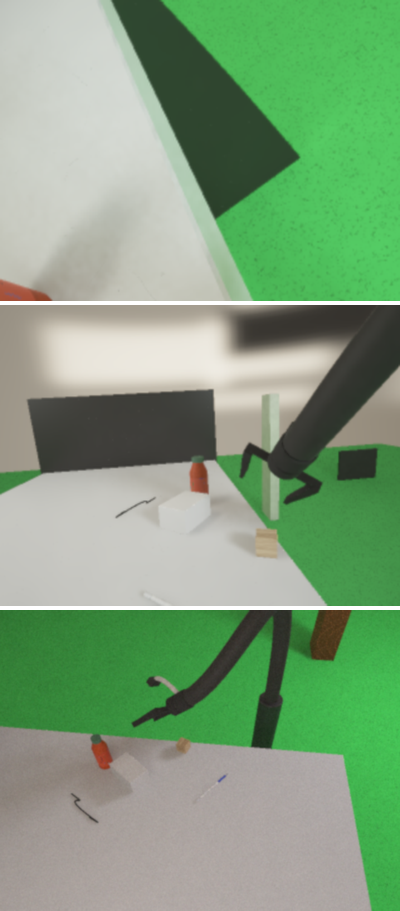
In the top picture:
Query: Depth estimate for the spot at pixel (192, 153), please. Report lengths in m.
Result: 0.987 meters
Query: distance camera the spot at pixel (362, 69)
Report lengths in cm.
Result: 114.6 centimeters
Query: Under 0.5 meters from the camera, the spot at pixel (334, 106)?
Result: no
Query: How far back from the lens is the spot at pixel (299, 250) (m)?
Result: 1.021 meters
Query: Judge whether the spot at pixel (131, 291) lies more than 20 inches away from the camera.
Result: no
